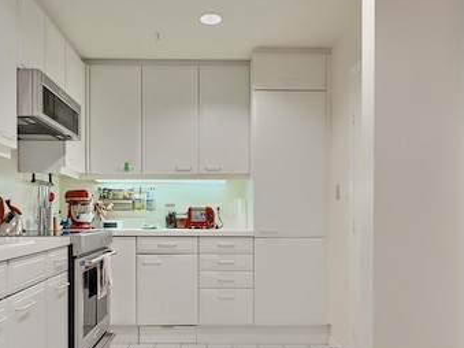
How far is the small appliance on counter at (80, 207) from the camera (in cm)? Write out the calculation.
Endpoints: (77, 189), (81, 230)
Actual size ≈ 31.7 cm
Size in pixels = sqrt((81 - 77)^2 + (230 - 189)^2) = 41 px
Focal length ≈ 440 px
Distance = focal length * actual size / size in pixels = 440 * 31.7 / 41 = 340.2 cm
